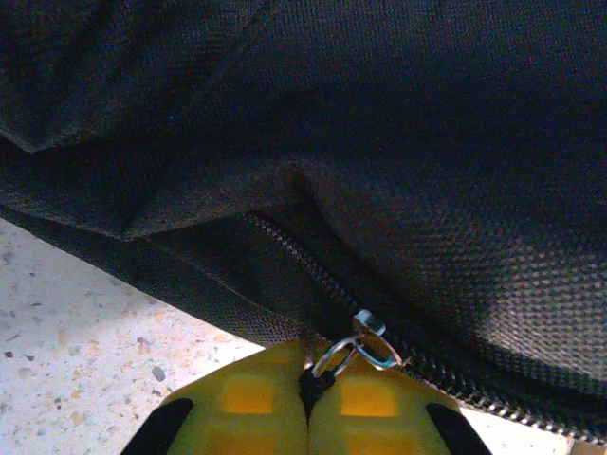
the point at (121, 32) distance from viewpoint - 8 cm
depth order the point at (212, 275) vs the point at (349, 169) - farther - the point at (212, 275)
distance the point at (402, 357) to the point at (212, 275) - 6 cm
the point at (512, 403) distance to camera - 7 cm
